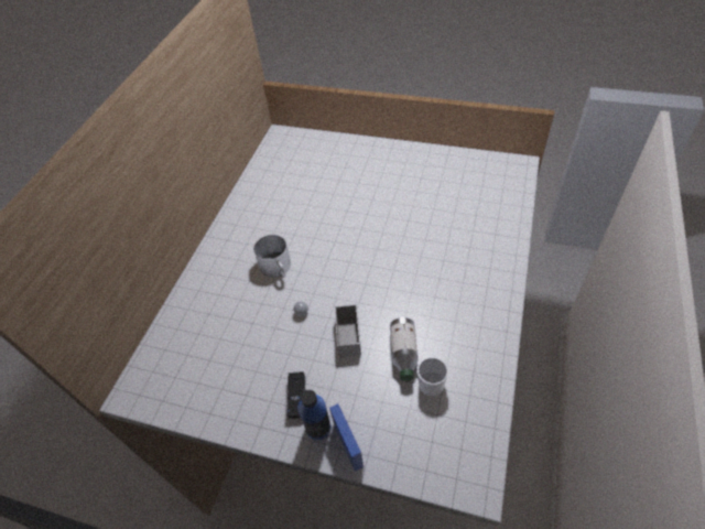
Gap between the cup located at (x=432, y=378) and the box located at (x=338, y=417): 174 mm
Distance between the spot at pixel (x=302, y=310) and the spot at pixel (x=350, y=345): 159 mm
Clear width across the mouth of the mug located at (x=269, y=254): 83 mm
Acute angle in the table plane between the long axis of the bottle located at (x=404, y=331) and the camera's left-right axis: 89 degrees
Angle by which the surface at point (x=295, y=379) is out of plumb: 90 degrees
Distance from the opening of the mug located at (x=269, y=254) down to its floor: 69 mm
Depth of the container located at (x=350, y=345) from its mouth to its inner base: 47 mm
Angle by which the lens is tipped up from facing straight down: 39 degrees
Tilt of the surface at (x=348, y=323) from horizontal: 1 degree
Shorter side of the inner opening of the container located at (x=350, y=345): 47 mm
